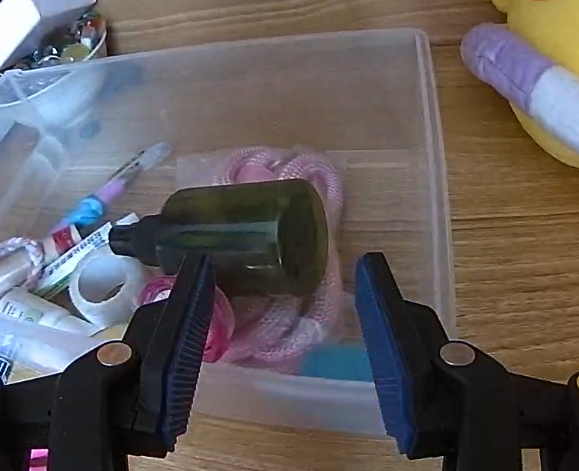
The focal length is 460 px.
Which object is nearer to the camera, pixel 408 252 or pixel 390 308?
pixel 390 308

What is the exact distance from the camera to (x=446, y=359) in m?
0.082

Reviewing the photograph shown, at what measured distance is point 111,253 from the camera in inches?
7.91

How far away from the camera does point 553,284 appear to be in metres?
0.182

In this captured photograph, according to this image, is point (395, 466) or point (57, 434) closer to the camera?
point (57, 434)

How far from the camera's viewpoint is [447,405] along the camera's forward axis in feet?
0.254

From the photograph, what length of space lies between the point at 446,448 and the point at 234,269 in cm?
9.3

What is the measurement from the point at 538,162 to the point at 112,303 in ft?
0.731

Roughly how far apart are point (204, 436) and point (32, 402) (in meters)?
0.119

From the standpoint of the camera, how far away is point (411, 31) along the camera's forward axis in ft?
0.617

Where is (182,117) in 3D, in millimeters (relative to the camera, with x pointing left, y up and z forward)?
(61, 65, 251)

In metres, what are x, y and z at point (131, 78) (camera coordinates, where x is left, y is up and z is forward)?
(0.087, 0.084, 0.232)

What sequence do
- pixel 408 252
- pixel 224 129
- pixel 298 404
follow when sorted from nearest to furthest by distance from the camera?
pixel 298 404 < pixel 408 252 < pixel 224 129

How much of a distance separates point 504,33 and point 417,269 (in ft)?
0.367

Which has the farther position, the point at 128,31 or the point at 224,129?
the point at 128,31

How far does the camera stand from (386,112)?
22.5 cm

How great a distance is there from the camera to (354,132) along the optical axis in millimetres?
239

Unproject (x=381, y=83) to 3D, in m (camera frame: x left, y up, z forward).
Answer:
(-0.045, 0.072, 0.212)

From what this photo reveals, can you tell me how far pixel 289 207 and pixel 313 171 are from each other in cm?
7.1

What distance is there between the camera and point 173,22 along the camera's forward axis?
1.044 ft

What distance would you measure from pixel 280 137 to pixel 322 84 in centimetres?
4.3

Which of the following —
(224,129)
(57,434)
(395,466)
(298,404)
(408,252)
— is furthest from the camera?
(224,129)

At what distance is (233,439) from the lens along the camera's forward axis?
0.174 meters
